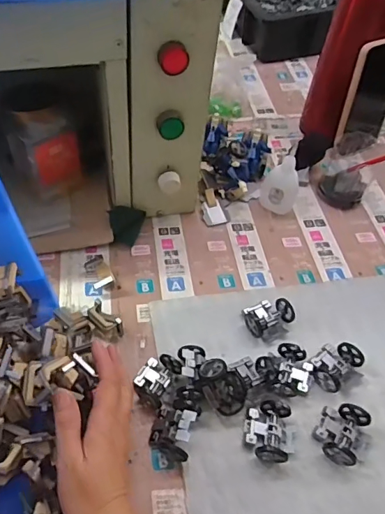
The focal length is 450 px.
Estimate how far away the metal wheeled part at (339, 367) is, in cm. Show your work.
Edge pixels: (354, 345), (317, 384)
Real size ≈ 5.5 cm
Size in the image = √((354 - 317)² + (384 - 345)²) = 54 px
Distance = focal length × real size / size in the image = 450 × 5.5 / 54 = 45.8 cm
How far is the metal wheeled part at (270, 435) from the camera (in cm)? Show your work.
Edge pixels: (267, 398), (268, 463)
Real size ≈ 5.9 cm
Size in the image = √((268 - 267)² + (463 - 398)²) = 65 px
Distance = focal length × real size / size in the image = 450 × 5.9 / 65 = 40.8 cm
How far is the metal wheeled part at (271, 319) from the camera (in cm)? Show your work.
Edge pixels: (245, 325), (292, 305)
Real size ≈ 5.5 cm
Size in the image = √((292 - 245)² + (325 - 305)²) = 51 px
Distance = focal length × real size / size in the image = 450 × 5.5 / 51 = 48.5 cm
